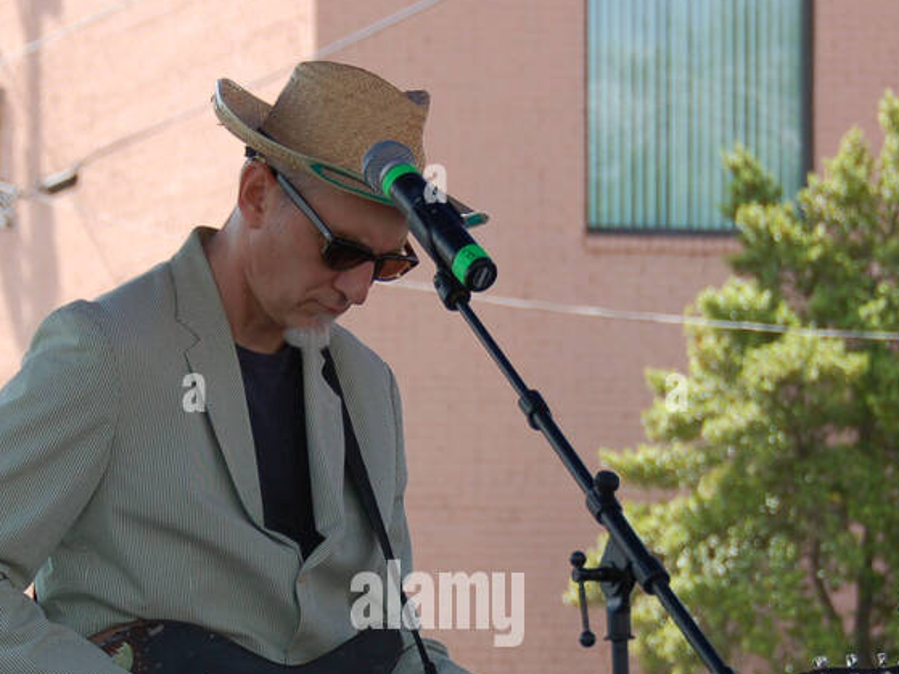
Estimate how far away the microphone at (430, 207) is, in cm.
330.5
